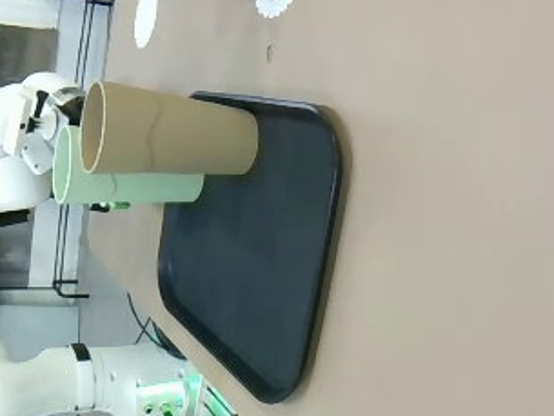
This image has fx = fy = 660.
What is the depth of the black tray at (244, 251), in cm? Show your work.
Actual size ≈ 26.4 cm
Edges: (223, 365), (270, 100)
Size in pixels = √((270 − 223)² + (365 − 100)²) = 269 px
Distance = focal length × actual size / size in pixels = 660 × 26.4 / 269 = 64.8 cm
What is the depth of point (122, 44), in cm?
103.8
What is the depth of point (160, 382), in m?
1.083
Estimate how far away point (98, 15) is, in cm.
414.5
